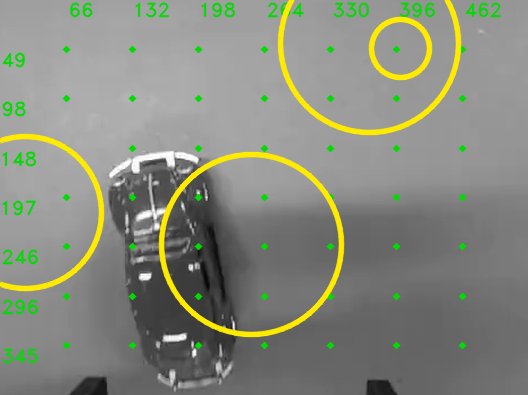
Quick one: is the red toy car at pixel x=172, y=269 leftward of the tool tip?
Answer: yes
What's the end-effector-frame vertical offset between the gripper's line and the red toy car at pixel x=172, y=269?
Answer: 0.034 m up
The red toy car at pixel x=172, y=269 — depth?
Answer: 0.195 m
